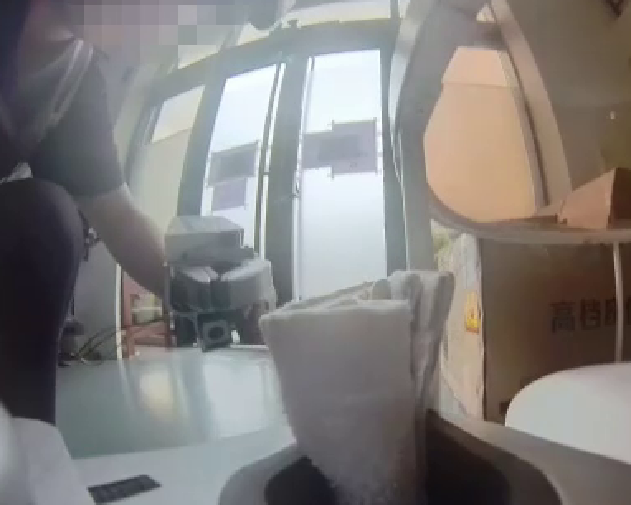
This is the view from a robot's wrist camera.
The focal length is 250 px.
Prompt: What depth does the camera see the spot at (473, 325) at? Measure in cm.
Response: 46.7 cm.

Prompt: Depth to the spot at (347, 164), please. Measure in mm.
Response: 1697 mm.

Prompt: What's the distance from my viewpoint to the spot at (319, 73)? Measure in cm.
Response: 195.4 cm.

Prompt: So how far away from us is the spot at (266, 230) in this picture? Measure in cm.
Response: 175.1 cm.

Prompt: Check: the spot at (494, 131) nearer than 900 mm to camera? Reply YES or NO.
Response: NO.

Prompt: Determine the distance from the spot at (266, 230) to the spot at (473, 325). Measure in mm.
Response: 1487 mm.

